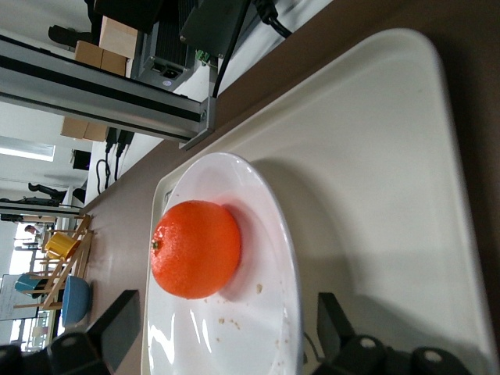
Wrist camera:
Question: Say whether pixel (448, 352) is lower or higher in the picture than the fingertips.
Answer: lower

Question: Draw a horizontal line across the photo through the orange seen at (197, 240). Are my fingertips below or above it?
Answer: below

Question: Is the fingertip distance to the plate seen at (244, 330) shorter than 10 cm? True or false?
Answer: true

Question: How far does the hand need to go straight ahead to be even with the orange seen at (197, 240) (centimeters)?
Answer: 5.0

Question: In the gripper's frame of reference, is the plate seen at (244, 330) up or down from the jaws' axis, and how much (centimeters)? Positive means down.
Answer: 4.6

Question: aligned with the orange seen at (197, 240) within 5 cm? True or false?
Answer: true

